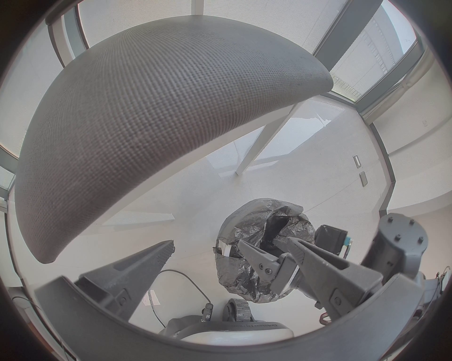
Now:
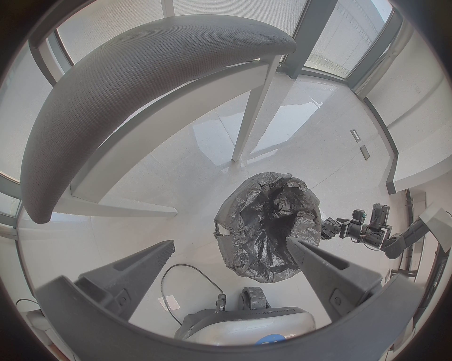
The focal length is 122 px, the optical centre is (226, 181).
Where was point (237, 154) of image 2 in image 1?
[243, 168]
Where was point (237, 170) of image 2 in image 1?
[239, 184]
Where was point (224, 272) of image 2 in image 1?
[214, 283]
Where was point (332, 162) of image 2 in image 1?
[331, 186]
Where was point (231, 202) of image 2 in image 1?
[234, 225]
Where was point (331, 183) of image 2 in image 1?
[327, 206]
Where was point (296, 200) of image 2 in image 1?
[294, 227]
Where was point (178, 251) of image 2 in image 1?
[170, 257]
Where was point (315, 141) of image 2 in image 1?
[318, 163]
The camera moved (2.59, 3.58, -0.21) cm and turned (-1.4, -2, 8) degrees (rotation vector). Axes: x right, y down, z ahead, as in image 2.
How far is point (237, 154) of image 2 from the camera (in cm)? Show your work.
Match in image 1: (243, 168)
Lens distortion: small
With the camera's turn undone = (243, 168) rotated by (1.4, 2, -8) degrees = (245, 162)
Parallax in x = 245 − 237 = 8 px, too small to triangulate
Estimated depth ≈ 44.8 cm
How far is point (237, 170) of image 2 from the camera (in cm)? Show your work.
Match in image 1: (239, 184)
Lens distortion: small
With the camera's turn undone = (239, 184) rotated by (1.4, 2, -8) degrees = (243, 179)
Parallax in y = 179 − 170 = 9 px, too small to triangulate
Estimated depth ≈ 50.5 cm
